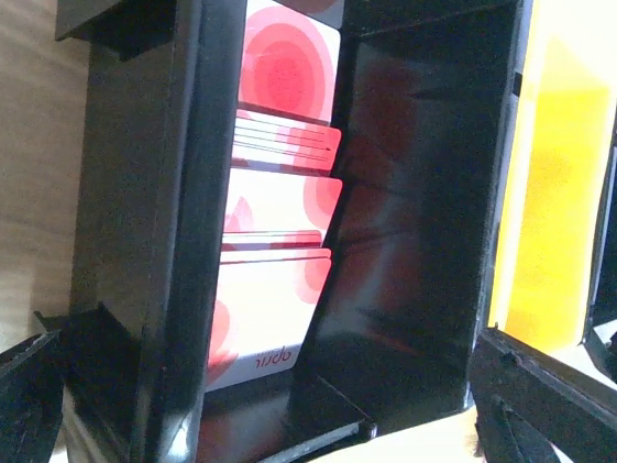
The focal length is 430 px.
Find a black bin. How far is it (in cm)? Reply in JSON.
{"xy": [432, 14], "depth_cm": 13.8}
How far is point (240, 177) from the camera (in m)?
0.13
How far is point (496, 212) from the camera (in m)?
0.13
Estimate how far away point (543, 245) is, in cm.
23.7
